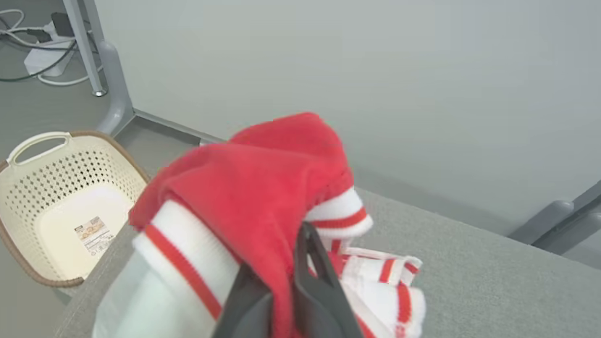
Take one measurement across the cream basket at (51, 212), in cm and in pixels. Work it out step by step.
Real size ≈ 27.2 cm
Edge pixels: (11, 253), (119, 145)
Size in pixels = sqrt((119 - 11)^2 + (253 - 145)^2) = 153 px
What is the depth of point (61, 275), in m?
0.66
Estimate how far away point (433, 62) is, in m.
0.55
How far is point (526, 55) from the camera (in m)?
0.49
